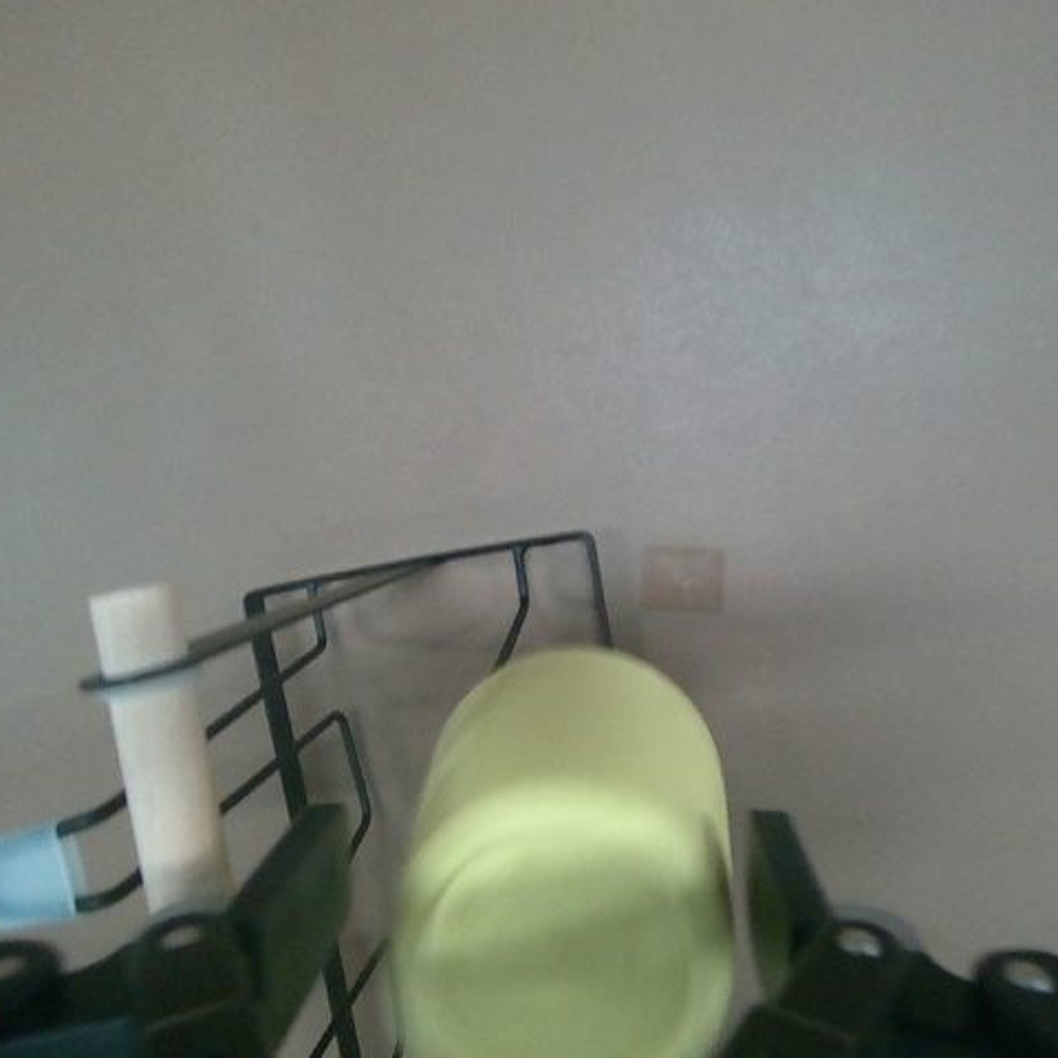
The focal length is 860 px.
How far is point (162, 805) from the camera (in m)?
0.142
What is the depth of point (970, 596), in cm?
30.3
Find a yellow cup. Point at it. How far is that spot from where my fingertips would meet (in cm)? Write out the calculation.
Where the fingertips would meet: at (553, 843), depth ≈ 16.4 cm
Yellow cup: at (563, 915), depth ≈ 12.4 cm
Forward = object depth − fingertip depth = 12.4 − 16.4 = -4.0 cm
Right of the fingertips ≈ 0.4 cm
Down from the fingertips ≈ -0.4 cm
Total distance = √(forward² + right² + down²) = √((-4.0)² + 0.4² + (-0.4)²) = 4.0 cm
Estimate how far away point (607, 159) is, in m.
0.302
